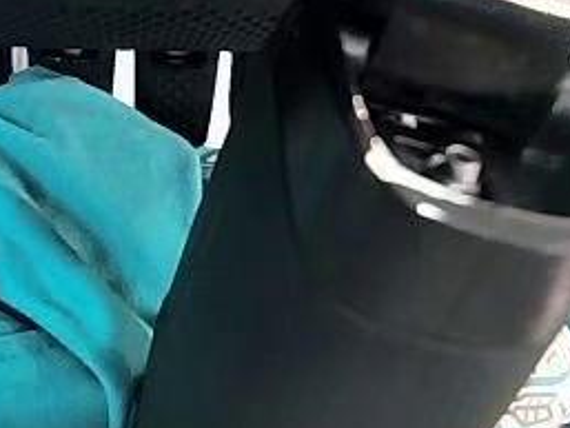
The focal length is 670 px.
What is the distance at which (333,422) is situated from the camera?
0.254 ft

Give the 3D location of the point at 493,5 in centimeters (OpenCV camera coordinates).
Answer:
(1.8, -1.9, 6.4)

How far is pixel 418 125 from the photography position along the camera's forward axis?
0.075 meters

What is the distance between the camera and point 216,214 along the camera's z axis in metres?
0.074

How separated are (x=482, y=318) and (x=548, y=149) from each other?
2.2cm

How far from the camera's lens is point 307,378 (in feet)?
0.245

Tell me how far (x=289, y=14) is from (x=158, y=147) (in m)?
0.042

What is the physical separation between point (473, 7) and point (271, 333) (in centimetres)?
3.7

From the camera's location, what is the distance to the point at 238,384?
3.08 inches

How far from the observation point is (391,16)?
64mm

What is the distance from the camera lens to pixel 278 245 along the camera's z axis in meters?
0.068

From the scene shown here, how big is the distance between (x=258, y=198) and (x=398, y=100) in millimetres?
18

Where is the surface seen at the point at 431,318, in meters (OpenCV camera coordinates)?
(0.013, 0.010, 0.068)

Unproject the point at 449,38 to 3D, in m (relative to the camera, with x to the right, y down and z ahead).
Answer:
(0.015, -0.017, 0.067)

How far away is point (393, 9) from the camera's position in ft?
0.210

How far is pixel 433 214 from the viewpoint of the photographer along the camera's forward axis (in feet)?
0.203
